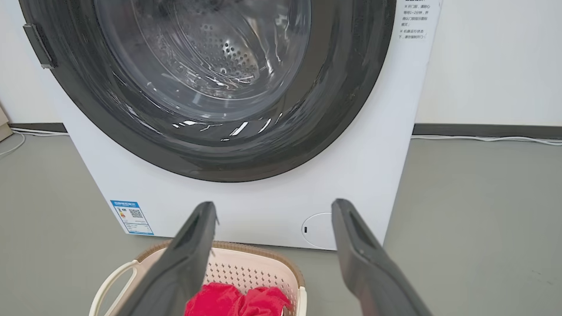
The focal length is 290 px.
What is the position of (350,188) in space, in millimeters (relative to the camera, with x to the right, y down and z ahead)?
(129, 58, 550)

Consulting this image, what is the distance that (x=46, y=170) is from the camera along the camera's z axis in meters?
1.05

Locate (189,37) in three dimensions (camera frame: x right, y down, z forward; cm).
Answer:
(-14.2, -18.5, 45.6)

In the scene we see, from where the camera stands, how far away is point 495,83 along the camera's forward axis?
1060 millimetres

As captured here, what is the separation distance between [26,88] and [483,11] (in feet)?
5.83

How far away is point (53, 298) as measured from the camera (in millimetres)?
588

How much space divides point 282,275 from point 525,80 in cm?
113.2

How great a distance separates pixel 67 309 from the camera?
1.842 ft

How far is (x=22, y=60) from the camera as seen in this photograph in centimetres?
115.2

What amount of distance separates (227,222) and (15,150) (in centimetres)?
119.2

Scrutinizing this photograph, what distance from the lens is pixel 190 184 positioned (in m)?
0.58

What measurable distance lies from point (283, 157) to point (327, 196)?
13.9cm

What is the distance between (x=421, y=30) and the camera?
0.39 meters

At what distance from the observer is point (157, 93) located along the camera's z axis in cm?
48.2

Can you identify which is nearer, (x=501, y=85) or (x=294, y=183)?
(x=294, y=183)

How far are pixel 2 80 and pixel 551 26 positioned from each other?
2074mm

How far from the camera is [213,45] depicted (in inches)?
18.09

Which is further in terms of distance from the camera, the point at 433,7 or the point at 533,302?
the point at 533,302

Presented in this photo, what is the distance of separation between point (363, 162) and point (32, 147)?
1415 mm

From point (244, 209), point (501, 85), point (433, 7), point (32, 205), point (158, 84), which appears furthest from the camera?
point (501, 85)

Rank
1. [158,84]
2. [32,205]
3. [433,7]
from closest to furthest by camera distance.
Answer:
1. [433,7]
2. [158,84]
3. [32,205]

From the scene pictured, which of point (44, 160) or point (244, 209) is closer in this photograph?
point (244, 209)

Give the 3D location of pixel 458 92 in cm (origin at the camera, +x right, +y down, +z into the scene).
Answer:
(64.2, -23.6, 108.7)
